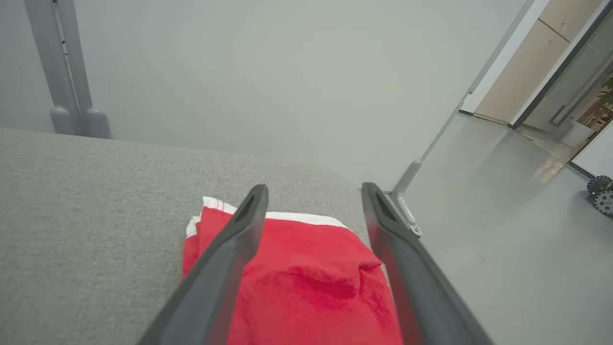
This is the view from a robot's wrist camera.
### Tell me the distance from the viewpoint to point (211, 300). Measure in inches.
2.4 inches

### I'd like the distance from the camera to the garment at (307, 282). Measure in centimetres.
16.3 centimetres

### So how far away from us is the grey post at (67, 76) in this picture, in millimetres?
472 millimetres

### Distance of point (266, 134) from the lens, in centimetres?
67.2 centimetres

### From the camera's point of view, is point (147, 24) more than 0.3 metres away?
Yes

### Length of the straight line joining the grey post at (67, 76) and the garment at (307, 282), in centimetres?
65.5 centimetres

